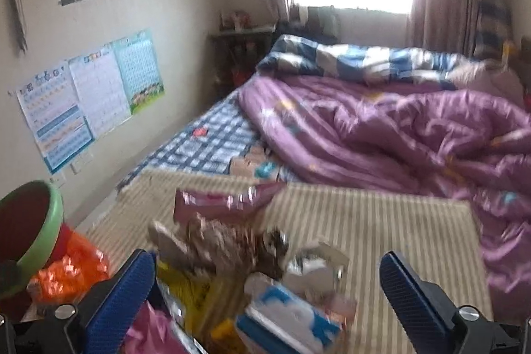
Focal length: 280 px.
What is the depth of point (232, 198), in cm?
34.7
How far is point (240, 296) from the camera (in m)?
0.275
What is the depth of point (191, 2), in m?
2.241
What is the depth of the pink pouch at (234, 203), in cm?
35.9
